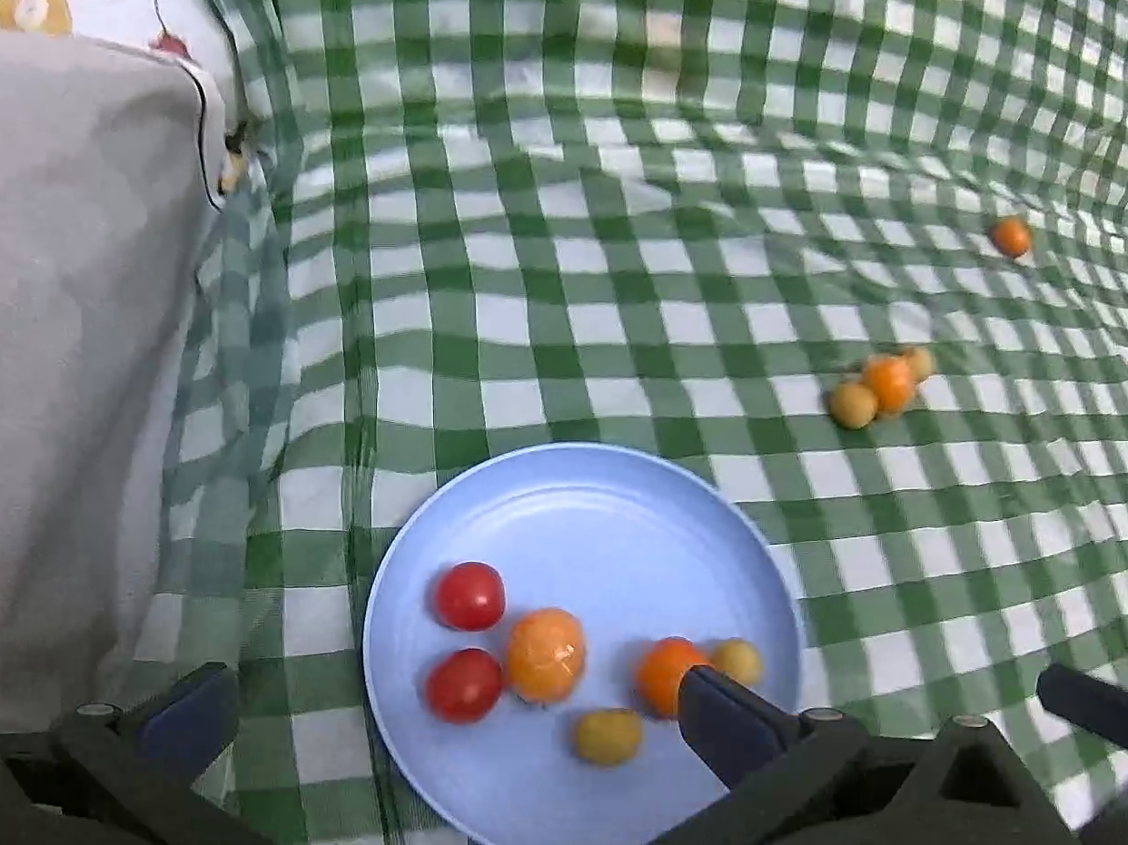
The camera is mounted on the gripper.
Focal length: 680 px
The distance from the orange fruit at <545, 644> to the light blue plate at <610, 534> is 7.6cm.
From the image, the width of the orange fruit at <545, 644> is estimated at 3.3cm.
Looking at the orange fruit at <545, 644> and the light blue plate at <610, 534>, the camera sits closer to the orange fruit.
